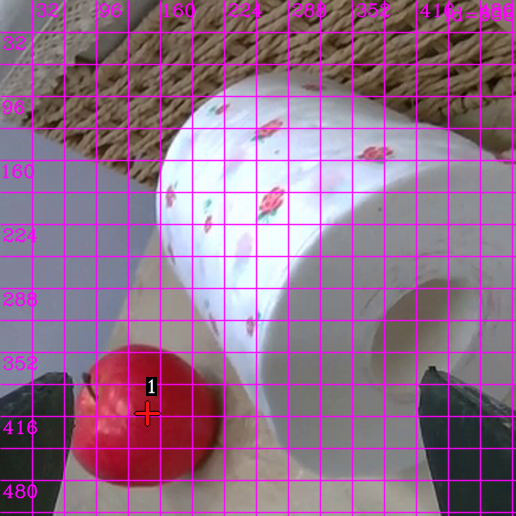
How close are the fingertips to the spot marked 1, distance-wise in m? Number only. 0.175
